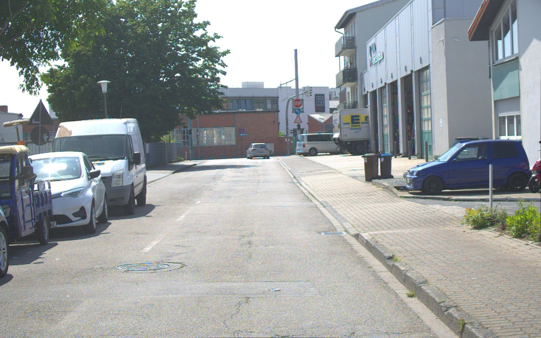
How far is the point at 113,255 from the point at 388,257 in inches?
163

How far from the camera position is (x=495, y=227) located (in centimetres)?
1532

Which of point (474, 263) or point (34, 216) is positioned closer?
point (474, 263)

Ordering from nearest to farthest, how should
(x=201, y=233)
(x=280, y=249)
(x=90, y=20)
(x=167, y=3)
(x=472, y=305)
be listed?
(x=472, y=305) < (x=280, y=249) < (x=201, y=233) < (x=90, y=20) < (x=167, y=3)

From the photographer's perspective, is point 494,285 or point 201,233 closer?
point 494,285

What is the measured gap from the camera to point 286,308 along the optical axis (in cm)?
917

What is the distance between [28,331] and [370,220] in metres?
11.9

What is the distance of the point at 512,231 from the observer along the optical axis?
14.4 meters

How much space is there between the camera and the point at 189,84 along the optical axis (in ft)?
214

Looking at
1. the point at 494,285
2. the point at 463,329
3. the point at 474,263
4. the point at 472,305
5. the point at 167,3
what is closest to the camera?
the point at 463,329

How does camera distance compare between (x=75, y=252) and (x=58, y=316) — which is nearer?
(x=58, y=316)

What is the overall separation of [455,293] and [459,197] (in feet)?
52.0

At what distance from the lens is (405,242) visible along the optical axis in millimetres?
14219

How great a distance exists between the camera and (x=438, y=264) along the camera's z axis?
11.4 meters

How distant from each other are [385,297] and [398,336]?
195 cm

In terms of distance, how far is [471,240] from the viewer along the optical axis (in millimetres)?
14163

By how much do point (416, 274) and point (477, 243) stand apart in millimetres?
3471

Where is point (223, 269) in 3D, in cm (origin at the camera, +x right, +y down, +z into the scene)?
(-56, 130, 1208)

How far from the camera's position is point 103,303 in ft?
31.5

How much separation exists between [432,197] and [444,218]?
6491 mm

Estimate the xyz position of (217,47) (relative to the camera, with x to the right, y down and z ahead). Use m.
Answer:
(-3.63, -8.26, 67.93)

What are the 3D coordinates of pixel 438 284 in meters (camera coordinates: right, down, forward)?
(1.71, 1.19, 9.73)

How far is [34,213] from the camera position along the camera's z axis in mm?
14768
